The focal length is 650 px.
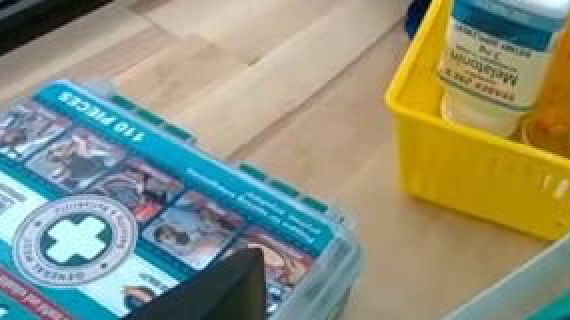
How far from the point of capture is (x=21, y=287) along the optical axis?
0.635 feet

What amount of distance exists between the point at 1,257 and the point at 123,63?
0.16m

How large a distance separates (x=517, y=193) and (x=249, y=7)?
0.20 meters

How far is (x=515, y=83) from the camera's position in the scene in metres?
0.27

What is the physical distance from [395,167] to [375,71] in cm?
7.0

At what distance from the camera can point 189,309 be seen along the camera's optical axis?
0.08 meters

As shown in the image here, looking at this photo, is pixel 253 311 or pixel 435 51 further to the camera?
pixel 435 51

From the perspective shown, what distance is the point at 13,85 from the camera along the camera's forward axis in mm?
327

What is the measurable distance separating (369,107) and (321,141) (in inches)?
1.42

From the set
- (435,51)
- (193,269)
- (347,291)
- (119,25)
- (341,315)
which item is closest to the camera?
(193,269)

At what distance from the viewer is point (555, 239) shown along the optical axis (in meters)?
0.27

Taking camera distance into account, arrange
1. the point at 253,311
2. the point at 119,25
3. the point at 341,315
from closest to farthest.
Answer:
the point at 253,311, the point at 341,315, the point at 119,25

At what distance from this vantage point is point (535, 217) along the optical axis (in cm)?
26.1

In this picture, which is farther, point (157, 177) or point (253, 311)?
point (157, 177)

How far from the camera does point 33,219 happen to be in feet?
0.69

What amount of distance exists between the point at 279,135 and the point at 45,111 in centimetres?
10.6

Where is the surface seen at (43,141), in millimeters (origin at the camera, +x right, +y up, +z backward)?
(-83, 7, -236)

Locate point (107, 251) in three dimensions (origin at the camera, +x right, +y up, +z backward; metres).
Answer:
(-0.053, -0.027, -0.203)

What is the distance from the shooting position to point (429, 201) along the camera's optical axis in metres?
0.28

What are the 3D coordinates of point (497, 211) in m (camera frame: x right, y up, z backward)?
(0.091, -0.022, -0.267)

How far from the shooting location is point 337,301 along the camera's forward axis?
0.720 feet

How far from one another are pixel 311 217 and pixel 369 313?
56mm

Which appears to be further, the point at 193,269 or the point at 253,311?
the point at 193,269
